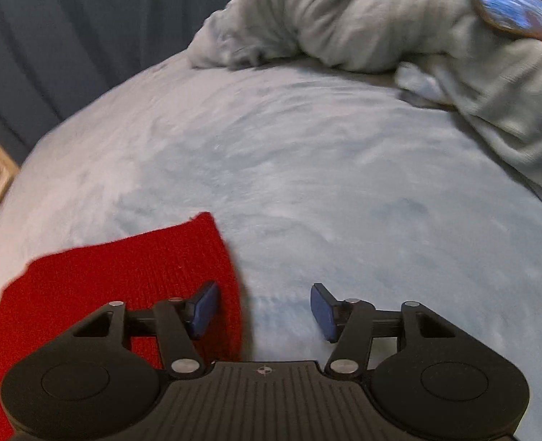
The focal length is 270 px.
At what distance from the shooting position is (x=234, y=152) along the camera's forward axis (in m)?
0.316

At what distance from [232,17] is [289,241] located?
51.2 centimetres

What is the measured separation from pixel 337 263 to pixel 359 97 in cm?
25.1

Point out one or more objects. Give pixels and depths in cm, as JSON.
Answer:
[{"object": "crumpled grey-blue blanket", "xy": [393, 29], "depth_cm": 25.3}]

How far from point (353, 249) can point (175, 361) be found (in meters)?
0.161

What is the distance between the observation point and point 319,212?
0.738ft

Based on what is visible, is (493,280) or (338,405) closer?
(338,405)

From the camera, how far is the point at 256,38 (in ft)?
1.490

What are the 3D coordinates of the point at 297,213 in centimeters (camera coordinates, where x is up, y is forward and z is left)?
(0.6, 23.1, -2.3)

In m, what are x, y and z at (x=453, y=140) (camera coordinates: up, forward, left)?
(0.088, 0.236, -0.196)

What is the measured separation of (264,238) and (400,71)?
28.1cm

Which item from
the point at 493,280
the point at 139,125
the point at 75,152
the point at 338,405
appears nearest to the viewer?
the point at 338,405

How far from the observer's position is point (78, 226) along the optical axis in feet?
1.062

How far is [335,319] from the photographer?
10.0 centimetres

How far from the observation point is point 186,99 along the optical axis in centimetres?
50.6

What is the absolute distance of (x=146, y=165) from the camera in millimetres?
362

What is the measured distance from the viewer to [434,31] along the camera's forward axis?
212 mm

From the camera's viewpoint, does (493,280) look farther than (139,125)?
No
